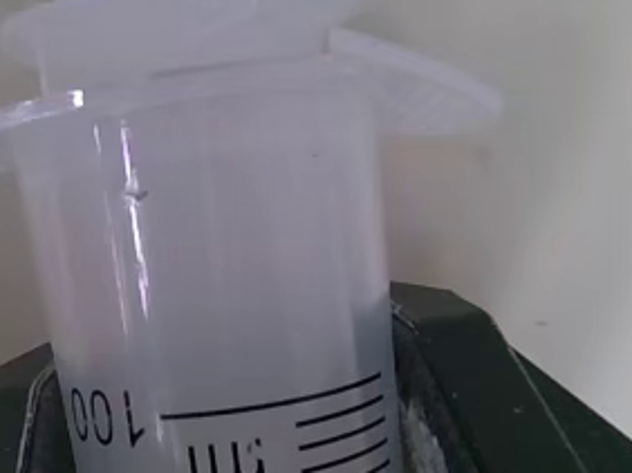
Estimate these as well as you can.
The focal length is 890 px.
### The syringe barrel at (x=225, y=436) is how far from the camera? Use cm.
7.5 centimeters

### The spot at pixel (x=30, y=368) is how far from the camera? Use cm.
8.2 centimeters

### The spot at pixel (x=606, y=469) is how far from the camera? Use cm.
6.8 centimeters

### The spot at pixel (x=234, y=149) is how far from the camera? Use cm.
7.5 centimeters

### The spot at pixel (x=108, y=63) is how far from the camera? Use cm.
7.5 centimeters

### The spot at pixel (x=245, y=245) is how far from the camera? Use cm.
7.6 centimeters

